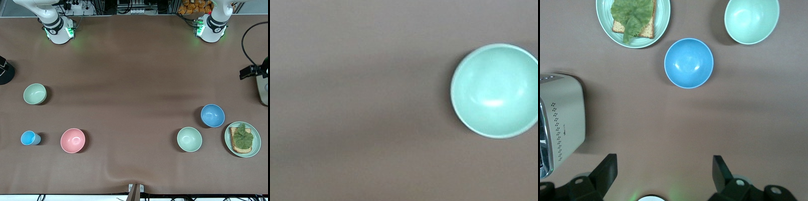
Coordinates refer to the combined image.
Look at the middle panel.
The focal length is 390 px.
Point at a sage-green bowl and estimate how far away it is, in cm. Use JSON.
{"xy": [500, 90], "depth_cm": 59.4}
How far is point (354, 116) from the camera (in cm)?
61.5
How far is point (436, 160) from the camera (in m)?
0.623
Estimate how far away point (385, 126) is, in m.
0.616
